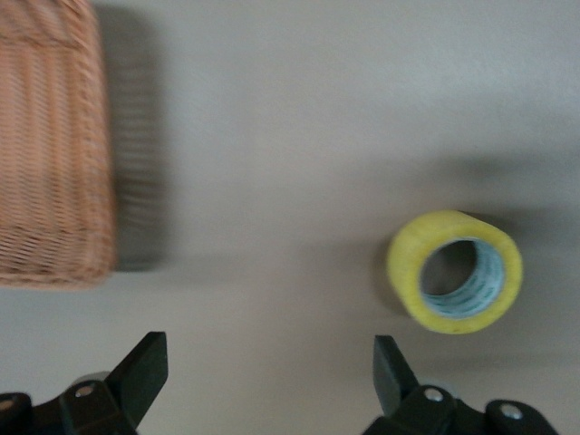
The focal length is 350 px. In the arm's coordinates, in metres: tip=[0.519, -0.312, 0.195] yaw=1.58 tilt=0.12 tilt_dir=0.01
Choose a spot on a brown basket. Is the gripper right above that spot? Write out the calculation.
Brown basket: pixel (57, 228)
Going straight down, the gripper lands at: (282, 244)
Offset right in the picture ~ -0.226 m
Offset up in the picture ~ 0.021 m
Picture right, in the arm's axes = (cos(yaw), sin(yaw)) = (cos(1.58), sin(1.58)) = (-0.009, 1.000)
Picture up, in the arm's axes = (-sin(yaw), cos(yaw)) = (-1.000, -0.009)
Move = offset right * picture right + offset up * picture up = -0.226 * (-0.009, 1.000) + 0.021 * (-1.000, -0.009) = (-0.019, -0.226) m
Target = tip + move = (0.519, -0.312) + (-0.019, -0.226) = (0.500, -0.538) m
Length of the move = sqrt((-0.019)**2 + (-0.226)**2) = 0.227 m
Lined up (within 0.02 m)? 0.227 >= 0.02, so no
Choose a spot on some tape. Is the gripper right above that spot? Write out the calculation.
Tape: pixel (469, 308)
Going straight down, the gripper lands at: (282, 244)
Offset right in the picture ~ 0.176 m
Offset up in the picture ~ -0.058 m
Picture right, in the arm's axes = (cos(yaw), sin(yaw)) = (cos(1.58), sin(1.58)) = (-0.009, 1.000)
Picture up, in the arm's axes = (-sin(yaw), cos(yaw)) = (-1.000, -0.009)
Move = offset right * picture right + offset up * picture up = 0.176 * (-0.009, 1.000) + (-0.058) * (-1.000, -0.009) = (0.056, 0.177) m
Target = tip + move = (0.519, -0.312) + (0.056, 0.177) = (0.575, -0.135) m
Length of the move = sqrt(0.056**2 + 0.177**2) = 0.186 m
Lined up (within 0.02 m)? 0.186 >= 0.02, so no
